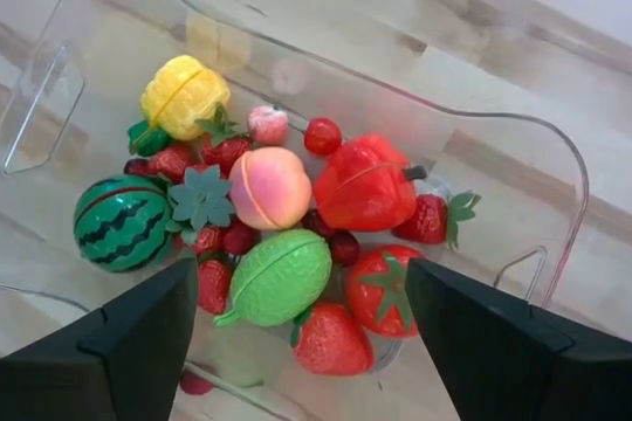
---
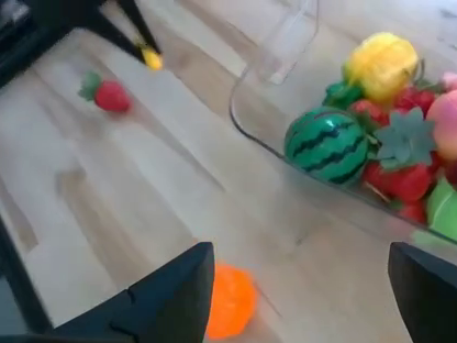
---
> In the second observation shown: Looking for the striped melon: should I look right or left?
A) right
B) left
A
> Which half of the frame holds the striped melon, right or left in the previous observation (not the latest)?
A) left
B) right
A
